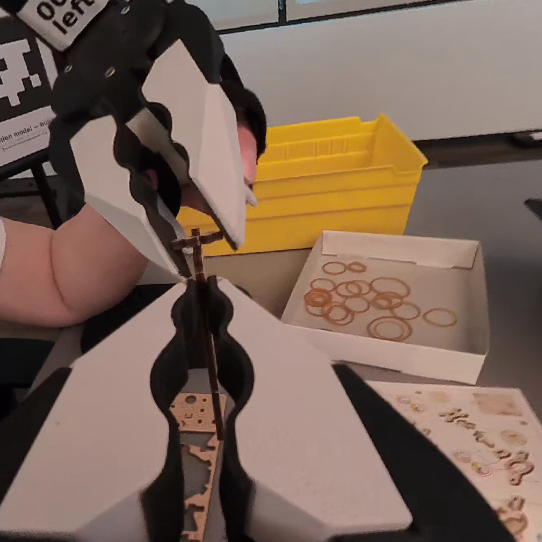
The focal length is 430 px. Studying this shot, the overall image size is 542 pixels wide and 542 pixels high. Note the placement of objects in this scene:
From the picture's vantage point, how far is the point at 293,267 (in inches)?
21.86

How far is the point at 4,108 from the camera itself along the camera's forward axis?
2.543ft

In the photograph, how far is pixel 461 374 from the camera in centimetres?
38.0

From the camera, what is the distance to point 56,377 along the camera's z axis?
0.278 ft

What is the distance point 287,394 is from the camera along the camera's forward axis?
87 mm

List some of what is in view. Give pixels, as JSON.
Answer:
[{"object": "bin", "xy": [334, 167]}]

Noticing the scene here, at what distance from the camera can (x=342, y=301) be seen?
484mm

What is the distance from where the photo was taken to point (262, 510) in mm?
65
